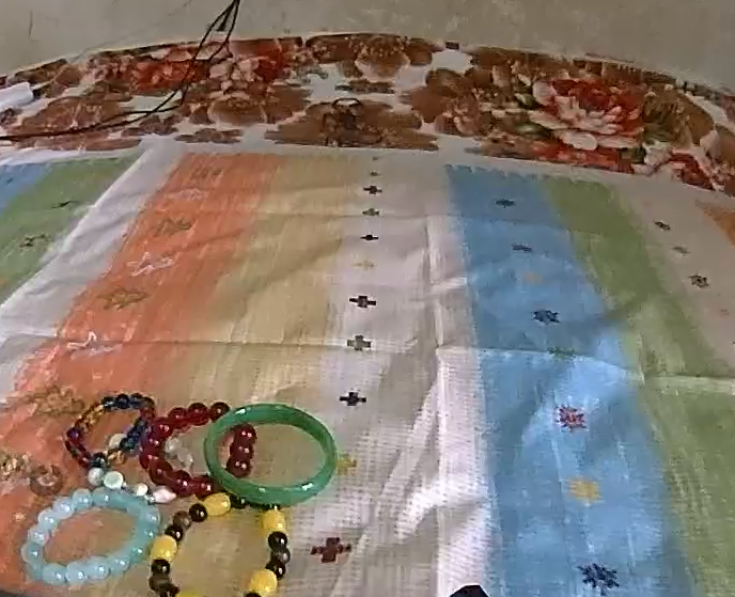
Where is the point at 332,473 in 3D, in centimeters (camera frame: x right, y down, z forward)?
(-1.7, 9.4, 34.7)

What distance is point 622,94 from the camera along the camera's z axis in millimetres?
936

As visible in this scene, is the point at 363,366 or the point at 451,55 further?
the point at 451,55

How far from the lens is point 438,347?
0.452m

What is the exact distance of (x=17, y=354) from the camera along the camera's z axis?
1.414 feet

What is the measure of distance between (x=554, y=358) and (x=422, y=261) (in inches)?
6.24

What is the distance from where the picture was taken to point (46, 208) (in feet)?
2.176

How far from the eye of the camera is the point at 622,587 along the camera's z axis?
0.290 meters

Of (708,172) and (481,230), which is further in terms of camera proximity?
(708,172)

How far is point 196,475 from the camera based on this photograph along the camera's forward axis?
1.127ft

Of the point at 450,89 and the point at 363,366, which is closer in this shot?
the point at 363,366

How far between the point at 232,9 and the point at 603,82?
624 millimetres

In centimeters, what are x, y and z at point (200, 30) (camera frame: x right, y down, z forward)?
(-26.8, -49.1, 109.1)

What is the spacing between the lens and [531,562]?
302mm

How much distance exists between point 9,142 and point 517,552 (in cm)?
94.4

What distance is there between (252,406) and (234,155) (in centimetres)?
47.4

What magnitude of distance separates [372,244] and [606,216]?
28.7cm

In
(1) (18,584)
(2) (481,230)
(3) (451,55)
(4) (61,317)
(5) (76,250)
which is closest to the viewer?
(1) (18,584)

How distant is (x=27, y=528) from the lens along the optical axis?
0.294 m

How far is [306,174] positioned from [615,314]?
380 millimetres

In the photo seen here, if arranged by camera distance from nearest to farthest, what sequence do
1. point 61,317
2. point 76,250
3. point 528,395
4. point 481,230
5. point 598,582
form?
point 598,582
point 528,395
point 61,317
point 76,250
point 481,230

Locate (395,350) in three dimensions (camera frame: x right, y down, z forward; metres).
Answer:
(0.019, 0.035, 0.447)

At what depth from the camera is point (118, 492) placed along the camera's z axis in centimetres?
32.0
